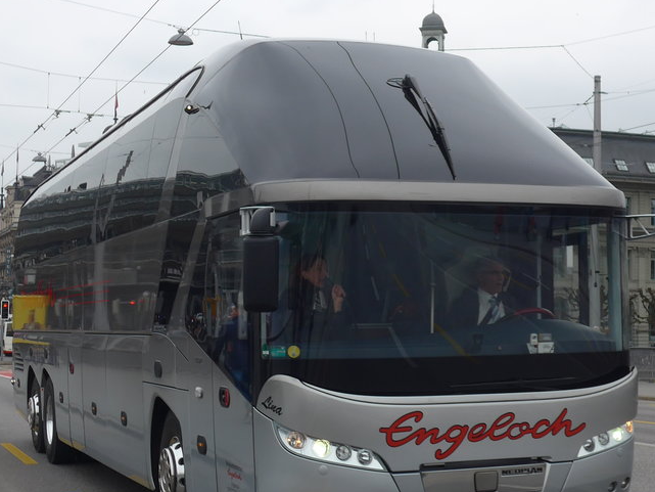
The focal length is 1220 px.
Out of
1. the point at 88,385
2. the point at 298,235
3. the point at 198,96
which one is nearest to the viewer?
the point at 298,235

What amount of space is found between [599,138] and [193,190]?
27909 millimetres

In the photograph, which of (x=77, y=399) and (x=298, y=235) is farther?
(x=77, y=399)

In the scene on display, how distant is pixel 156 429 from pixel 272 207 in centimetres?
298

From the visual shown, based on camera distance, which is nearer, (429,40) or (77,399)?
(77,399)

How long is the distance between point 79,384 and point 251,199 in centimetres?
575

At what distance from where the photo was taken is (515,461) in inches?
275

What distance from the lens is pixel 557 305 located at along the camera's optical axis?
7226 mm

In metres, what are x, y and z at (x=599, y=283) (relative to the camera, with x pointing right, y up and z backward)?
(1.65, -0.23, -7.39)

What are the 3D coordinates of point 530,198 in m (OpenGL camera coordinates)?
(1.21, 0.28, -7.24)

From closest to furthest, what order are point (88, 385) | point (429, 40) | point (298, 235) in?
1. point (298, 235)
2. point (88, 385)
3. point (429, 40)

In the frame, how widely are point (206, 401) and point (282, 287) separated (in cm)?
131

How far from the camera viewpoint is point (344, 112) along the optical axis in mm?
7471

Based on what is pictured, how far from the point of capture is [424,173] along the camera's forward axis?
7134 mm

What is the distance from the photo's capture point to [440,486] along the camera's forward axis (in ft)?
22.4

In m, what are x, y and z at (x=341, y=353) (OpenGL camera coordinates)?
(0.08, -0.59, -6.77)

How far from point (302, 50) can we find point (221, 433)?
257 cm

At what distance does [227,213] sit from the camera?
7473 millimetres

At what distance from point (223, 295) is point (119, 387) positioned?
3.25 meters

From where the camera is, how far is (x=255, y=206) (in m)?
7.01

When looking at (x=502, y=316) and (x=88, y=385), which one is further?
(x=88, y=385)

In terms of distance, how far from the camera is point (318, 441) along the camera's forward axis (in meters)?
6.72

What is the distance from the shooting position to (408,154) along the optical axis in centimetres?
724
